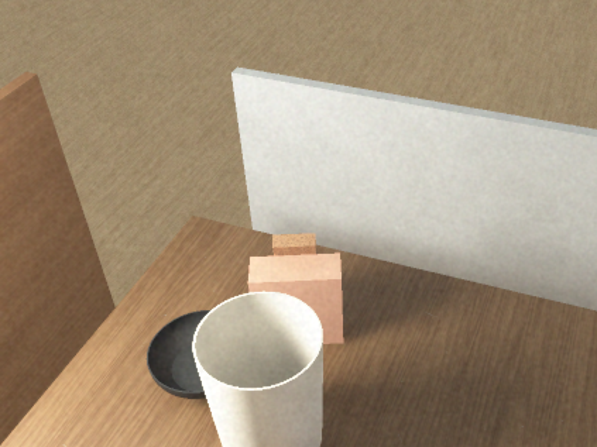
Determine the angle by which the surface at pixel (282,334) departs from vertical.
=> about 2 degrees
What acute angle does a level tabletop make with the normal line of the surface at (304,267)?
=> about 90 degrees
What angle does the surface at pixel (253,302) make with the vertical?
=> about 2 degrees
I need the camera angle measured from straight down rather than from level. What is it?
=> about 50 degrees
